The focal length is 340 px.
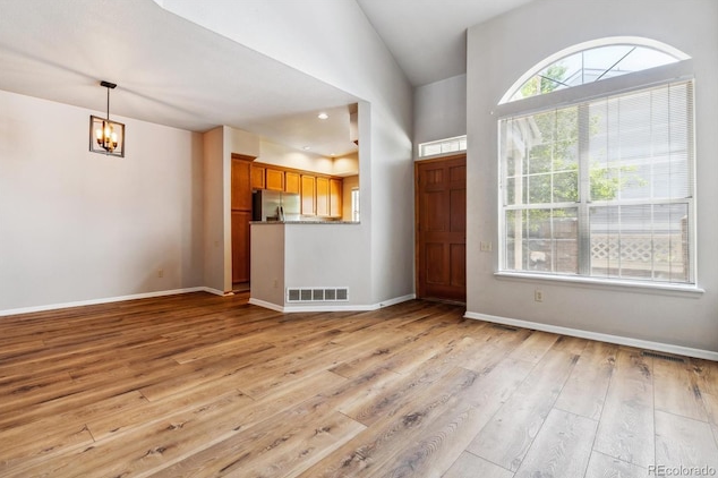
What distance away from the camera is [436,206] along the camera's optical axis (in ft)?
17.0

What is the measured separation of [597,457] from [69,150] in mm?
6371

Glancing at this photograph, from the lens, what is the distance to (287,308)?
444cm

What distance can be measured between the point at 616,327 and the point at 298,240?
11.7ft

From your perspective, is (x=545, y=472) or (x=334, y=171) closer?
(x=545, y=472)

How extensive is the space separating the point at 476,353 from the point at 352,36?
13.0ft

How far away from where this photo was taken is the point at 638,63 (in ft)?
10.3

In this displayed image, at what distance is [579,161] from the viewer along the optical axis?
134 inches

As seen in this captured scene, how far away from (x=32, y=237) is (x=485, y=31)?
20.6 feet

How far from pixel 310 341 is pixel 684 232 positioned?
3465mm

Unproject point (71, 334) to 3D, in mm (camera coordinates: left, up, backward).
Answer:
(2957, -986, -3445)

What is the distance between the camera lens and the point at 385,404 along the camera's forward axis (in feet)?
6.72

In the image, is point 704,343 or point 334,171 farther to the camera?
point 334,171

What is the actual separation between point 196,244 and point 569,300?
5.72 meters

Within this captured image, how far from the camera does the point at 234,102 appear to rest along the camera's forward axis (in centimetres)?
447

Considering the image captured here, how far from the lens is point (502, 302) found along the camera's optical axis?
12.7 feet

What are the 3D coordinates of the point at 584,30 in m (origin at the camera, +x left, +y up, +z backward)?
(-2.24, 2.07, -3.33)

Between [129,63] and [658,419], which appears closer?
[658,419]

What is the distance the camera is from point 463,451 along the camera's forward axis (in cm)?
163

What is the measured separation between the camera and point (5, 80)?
12.5ft

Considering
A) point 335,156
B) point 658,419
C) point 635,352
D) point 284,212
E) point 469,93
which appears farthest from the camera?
point 335,156

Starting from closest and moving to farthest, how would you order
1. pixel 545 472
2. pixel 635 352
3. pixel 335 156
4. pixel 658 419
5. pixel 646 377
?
pixel 545 472 → pixel 658 419 → pixel 646 377 → pixel 635 352 → pixel 335 156

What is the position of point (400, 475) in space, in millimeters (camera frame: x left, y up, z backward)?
(-179, -1025, -1460)
